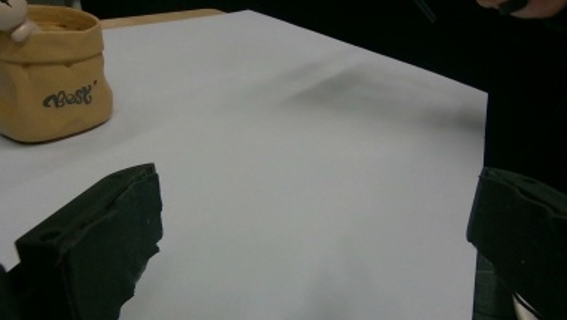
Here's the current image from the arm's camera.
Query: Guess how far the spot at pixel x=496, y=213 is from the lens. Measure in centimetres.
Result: approx. 7.9 centimeters
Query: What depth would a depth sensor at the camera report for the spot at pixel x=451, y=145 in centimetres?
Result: approx. 36.2 centimeters
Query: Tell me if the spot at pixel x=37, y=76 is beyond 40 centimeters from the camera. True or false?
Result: false
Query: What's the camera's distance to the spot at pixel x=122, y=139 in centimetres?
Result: approx. 25.7 centimeters
